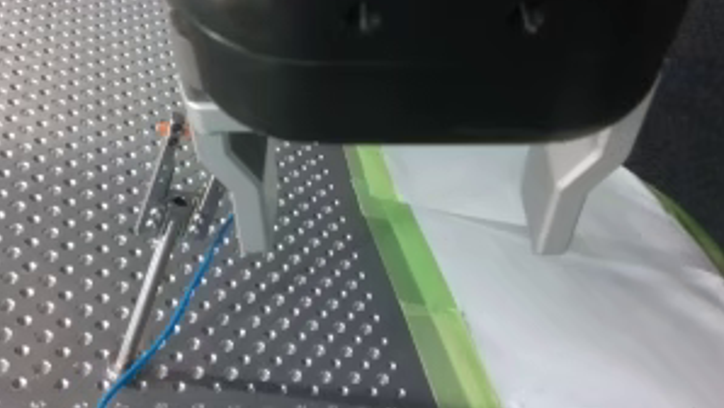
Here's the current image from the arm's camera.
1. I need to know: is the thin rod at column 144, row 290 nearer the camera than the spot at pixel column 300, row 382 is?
yes
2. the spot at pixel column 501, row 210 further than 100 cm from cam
no
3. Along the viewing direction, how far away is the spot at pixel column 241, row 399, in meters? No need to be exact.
about 0.41 m
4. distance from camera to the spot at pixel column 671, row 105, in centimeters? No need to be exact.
about 86 cm
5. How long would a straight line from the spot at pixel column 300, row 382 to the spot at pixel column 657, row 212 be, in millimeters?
about 558 mm
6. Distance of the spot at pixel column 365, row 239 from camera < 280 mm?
no
